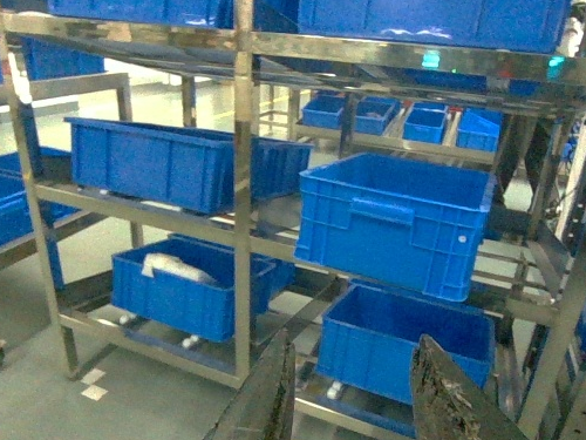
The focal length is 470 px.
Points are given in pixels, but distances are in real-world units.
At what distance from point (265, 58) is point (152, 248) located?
0.89 meters

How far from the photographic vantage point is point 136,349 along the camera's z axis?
1.31m

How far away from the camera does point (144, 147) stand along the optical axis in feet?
3.72

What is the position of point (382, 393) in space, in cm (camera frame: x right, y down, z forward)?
(22.2, 43.3, 114.3)

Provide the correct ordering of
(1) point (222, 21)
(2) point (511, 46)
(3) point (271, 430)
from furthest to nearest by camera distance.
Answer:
(1) point (222, 21) → (2) point (511, 46) → (3) point (271, 430)

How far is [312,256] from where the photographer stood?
846 mm

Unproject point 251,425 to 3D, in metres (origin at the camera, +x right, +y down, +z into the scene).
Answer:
(-0.006, 0.032, 0.071)

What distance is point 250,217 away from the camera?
3.254 ft

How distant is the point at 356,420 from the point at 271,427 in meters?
1.12

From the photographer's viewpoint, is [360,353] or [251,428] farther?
[360,353]

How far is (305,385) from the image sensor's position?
1.27m

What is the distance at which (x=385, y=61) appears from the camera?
75.3 centimetres

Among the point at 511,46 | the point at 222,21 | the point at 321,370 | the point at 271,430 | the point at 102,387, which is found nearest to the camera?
the point at 271,430

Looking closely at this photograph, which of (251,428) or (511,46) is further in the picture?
(511,46)

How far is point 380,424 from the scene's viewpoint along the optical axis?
108.0 centimetres

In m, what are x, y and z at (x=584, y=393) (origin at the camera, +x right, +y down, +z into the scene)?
(0.557, 0.333, 0.862)

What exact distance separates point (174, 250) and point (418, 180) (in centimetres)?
91.3

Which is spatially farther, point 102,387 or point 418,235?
point 102,387

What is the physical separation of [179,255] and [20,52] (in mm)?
766

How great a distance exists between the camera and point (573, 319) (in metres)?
0.80

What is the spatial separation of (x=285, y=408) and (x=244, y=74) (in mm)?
851

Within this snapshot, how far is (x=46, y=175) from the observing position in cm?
129.9

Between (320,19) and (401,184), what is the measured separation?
1.472ft
